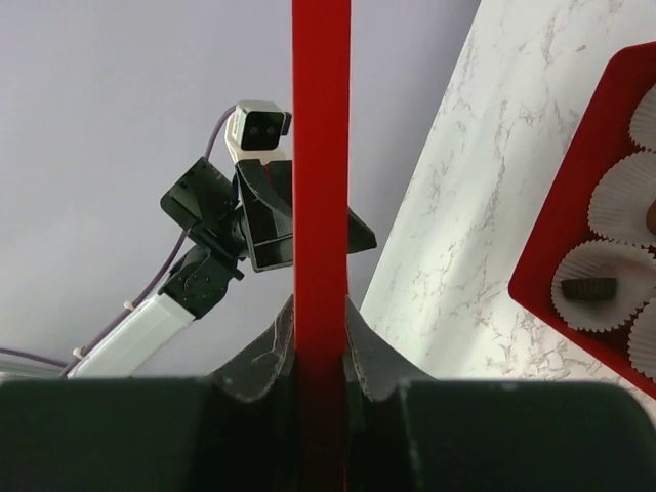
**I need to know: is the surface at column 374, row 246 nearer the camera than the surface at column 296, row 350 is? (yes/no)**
no

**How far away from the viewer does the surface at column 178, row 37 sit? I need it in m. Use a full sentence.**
The surface at column 178, row 37 appears at a camera distance of 0.647 meters.

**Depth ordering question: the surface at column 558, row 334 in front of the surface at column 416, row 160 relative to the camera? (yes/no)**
yes

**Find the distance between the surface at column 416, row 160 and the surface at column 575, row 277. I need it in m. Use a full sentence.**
A straight line from the surface at column 416, row 160 to the surface at column 575, row 277 would be 0.501 meters long.

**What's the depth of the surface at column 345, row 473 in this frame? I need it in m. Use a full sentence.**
The distance between the lens and the surface at column 345, row 473 is 0.094 meters.

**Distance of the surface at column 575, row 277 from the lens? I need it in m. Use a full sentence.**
Relative to the camera, the surface at column 575, row 277 sits at a depth of 0.321 meters.

